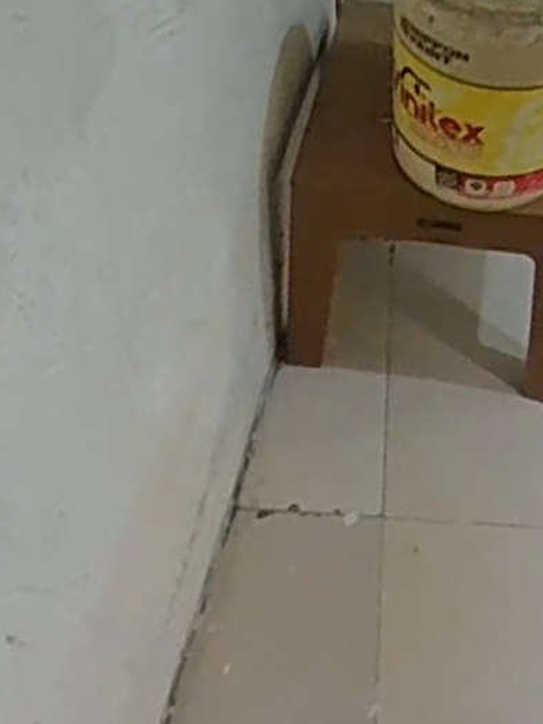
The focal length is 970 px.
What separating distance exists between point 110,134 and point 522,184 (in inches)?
26.21

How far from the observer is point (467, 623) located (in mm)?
1556

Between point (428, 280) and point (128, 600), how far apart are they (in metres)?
0.95

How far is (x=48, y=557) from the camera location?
89.5 cm

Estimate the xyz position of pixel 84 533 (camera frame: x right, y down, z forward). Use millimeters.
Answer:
(-180, 165, 963)

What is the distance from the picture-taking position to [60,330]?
2.689 ft

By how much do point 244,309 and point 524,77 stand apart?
0.53 meters

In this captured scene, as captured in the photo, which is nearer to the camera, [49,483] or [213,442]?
[49,483]

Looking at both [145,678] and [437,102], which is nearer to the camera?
[437,102]

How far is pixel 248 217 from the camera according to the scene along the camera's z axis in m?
1.35

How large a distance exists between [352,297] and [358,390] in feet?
0.53

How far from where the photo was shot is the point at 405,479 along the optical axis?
1.62m

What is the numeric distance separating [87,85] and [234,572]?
0.98m

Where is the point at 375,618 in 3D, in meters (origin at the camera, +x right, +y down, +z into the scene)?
(0.163, 0.401, 1.553)

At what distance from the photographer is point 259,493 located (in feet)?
5.42

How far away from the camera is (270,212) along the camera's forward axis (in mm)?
1486

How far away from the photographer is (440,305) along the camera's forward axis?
1865mm

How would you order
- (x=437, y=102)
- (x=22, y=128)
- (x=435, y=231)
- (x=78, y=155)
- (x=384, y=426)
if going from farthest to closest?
(x=384, y=426)
(x=435, y=231)
(x=437, y=102)
(x=78, y=155)
(x=22, y=128)

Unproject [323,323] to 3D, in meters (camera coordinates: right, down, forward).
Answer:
(0.092, -0.068, 1.708)

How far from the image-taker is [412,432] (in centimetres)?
166.2

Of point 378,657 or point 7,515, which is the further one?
point 378,657

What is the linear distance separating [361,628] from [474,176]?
723 mm

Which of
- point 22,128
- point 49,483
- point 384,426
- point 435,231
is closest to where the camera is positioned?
point 22,128
